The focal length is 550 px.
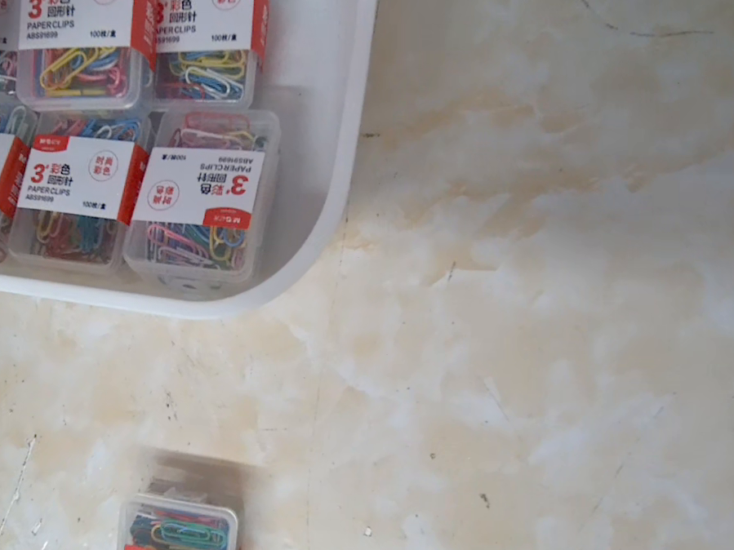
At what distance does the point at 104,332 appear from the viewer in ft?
0.805

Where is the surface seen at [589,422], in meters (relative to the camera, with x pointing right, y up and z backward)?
(0.083, -0.055, -0.232)

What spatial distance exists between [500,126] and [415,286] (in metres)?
0.068

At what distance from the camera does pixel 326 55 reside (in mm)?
256

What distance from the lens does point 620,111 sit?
0.810 feet

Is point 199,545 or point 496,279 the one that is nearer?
point 199,545

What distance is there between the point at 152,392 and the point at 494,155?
177 mm

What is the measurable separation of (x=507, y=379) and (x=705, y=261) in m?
0.080

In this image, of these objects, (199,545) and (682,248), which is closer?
(199,545)

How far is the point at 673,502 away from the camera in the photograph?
0.227 meters

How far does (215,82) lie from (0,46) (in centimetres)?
9.2

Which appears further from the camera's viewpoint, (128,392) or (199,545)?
(128,392)

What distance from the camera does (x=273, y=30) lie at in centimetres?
25.9

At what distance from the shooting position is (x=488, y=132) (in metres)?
0.248

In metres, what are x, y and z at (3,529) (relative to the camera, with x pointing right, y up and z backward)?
(-0.181, -0.118, -0.233)

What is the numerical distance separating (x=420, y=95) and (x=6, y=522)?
0.272m

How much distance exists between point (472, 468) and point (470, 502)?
0.042ft

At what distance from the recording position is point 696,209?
0.241 meters

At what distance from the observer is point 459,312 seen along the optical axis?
9.43 inches

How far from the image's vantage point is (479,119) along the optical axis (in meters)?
0.249

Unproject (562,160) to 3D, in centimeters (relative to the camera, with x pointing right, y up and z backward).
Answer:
(7.3, 4.0, -24.5)
